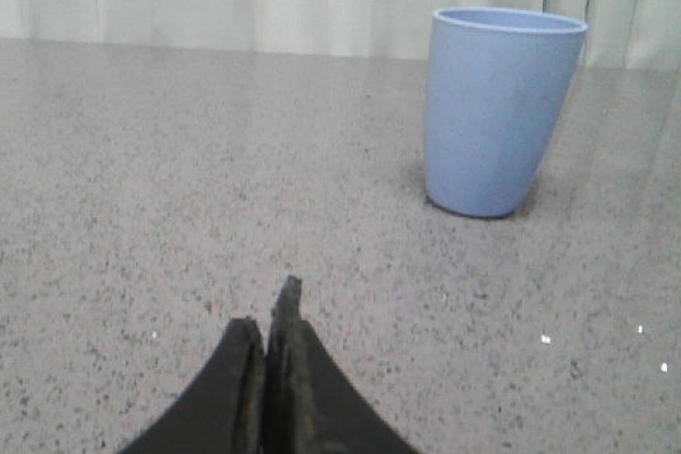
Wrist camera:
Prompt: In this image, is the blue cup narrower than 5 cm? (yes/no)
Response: no

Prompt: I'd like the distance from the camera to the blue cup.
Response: Seen from the camera, the blue cup lies at a depth of 31.0 cm.

